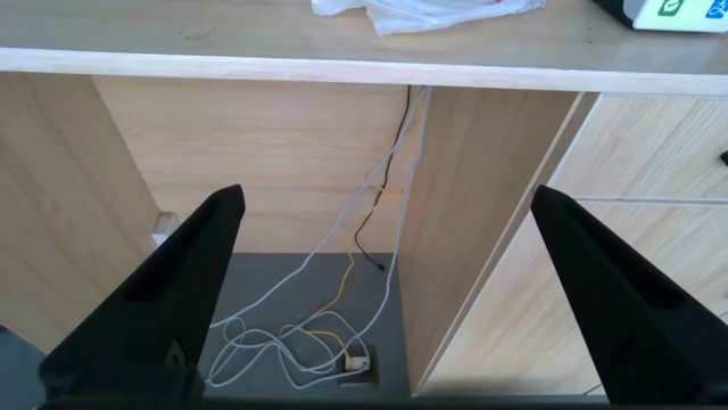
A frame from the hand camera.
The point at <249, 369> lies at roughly 42.0 inches from the camera.
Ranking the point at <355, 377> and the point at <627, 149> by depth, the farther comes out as the point at <355, 377>.
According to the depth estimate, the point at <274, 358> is 42.8 inches from the camera.
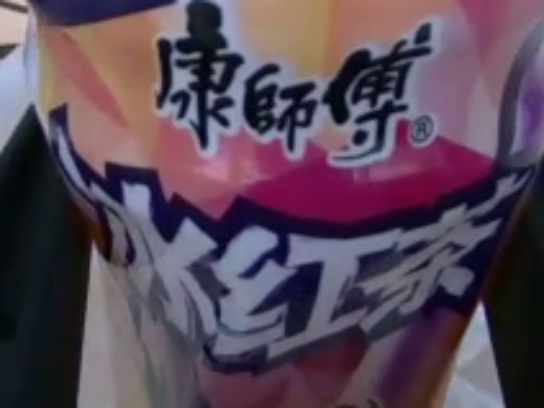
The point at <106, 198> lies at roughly 3.4 inches from the camera.
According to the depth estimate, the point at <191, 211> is 3.2 inches from the camera.
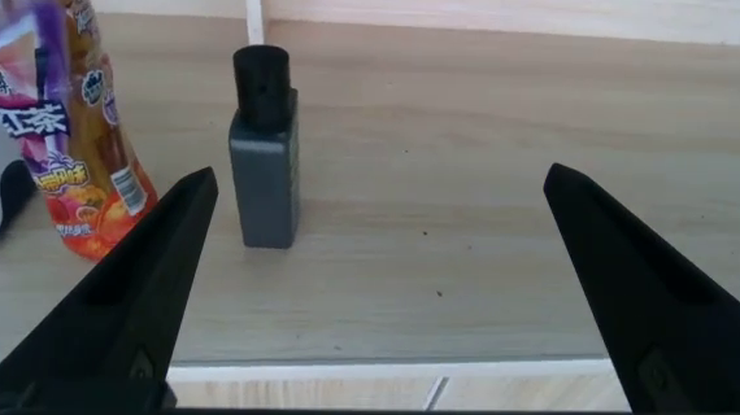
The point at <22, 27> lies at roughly 6.8 inches from the camera.
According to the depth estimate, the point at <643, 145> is 18.1 inches from the camera.
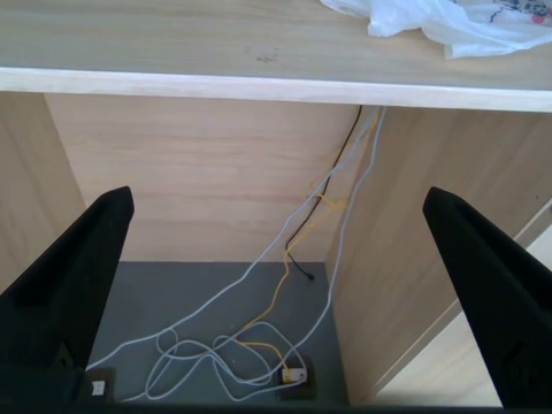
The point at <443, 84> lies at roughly 11.1 inches from the camera.
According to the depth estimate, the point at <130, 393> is 39.7 inches from the camera.
